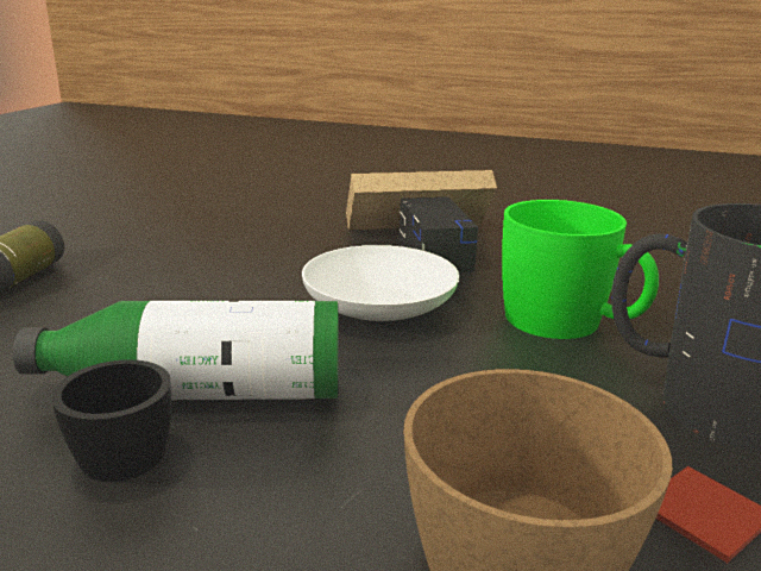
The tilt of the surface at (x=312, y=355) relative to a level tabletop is 68°.
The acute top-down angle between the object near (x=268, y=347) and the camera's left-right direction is 3°.
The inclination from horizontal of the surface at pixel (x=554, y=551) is 83°.
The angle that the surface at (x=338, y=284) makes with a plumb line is 62°.
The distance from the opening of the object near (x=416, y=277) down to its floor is 1.1 inches.
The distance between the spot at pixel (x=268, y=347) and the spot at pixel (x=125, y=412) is 3.7 inches.
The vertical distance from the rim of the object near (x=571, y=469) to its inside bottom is 2.6 inches.
